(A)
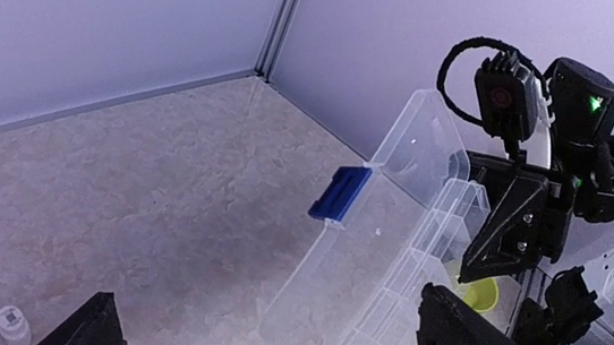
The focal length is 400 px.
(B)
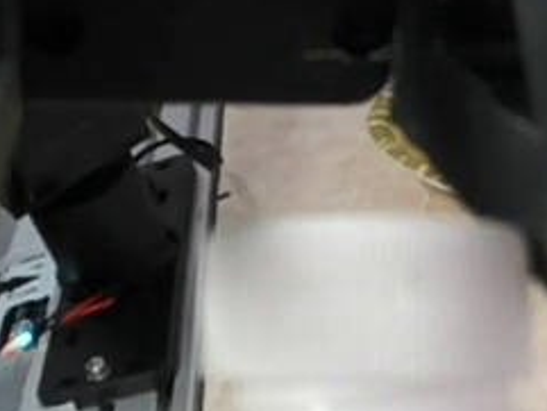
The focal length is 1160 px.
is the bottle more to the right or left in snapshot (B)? right
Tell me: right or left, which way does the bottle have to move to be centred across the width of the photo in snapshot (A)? right
